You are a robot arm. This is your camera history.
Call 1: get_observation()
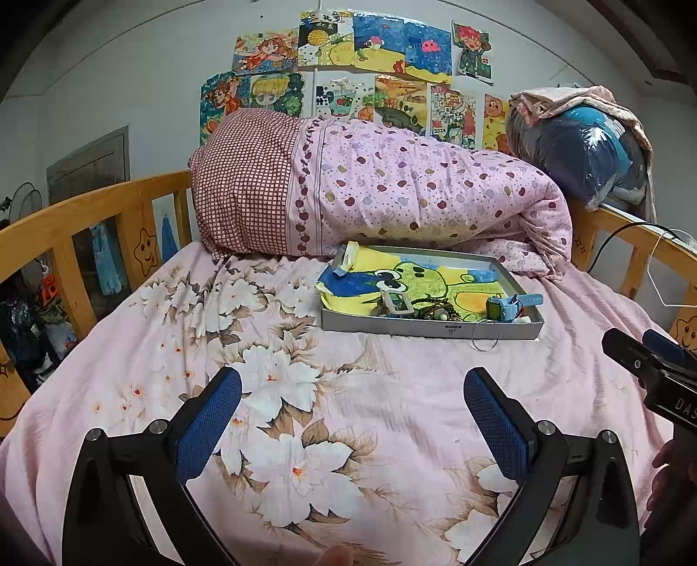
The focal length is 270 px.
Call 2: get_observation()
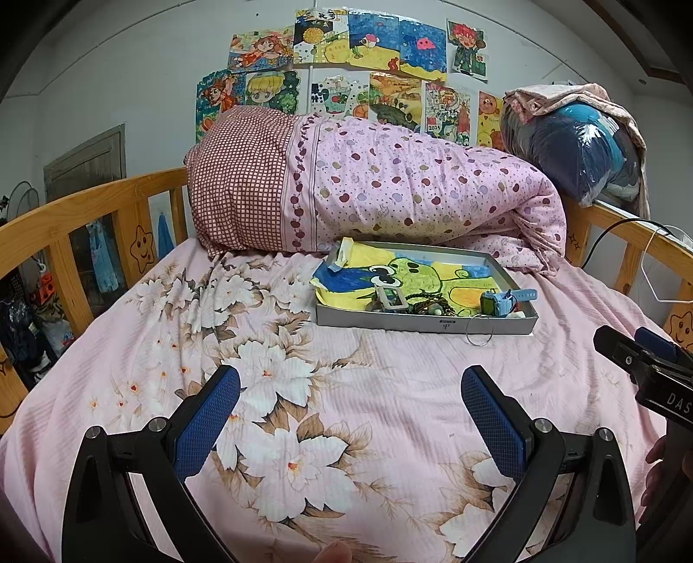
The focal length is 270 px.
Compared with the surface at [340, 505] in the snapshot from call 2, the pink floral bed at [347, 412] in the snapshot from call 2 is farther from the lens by 85 mm.
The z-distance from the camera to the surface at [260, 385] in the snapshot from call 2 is 262 mm.
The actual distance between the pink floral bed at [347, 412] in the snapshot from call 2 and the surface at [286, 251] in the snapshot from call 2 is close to 424 mm.
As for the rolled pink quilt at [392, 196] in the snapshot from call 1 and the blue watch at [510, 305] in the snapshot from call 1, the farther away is the rolled pink quilt.
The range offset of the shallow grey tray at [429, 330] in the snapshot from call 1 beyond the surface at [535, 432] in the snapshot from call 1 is 294 mm.
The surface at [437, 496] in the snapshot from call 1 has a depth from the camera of 159 mm.
